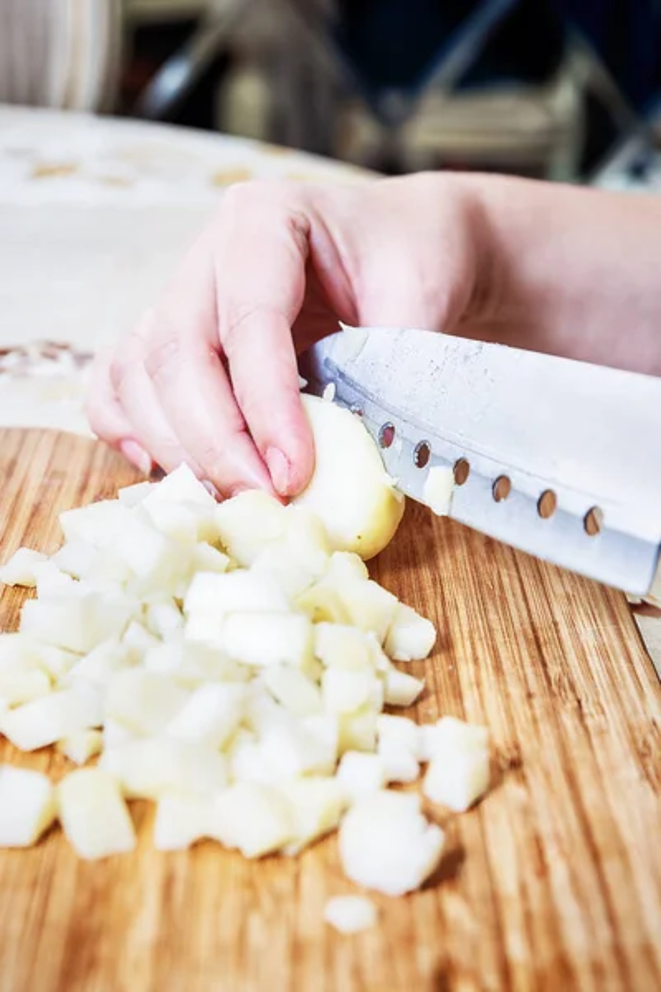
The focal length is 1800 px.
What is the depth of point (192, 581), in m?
0.528
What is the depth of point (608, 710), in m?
0.507
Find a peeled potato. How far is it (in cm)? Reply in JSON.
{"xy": [349, 481], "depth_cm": 55.7}
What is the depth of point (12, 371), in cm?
70.5
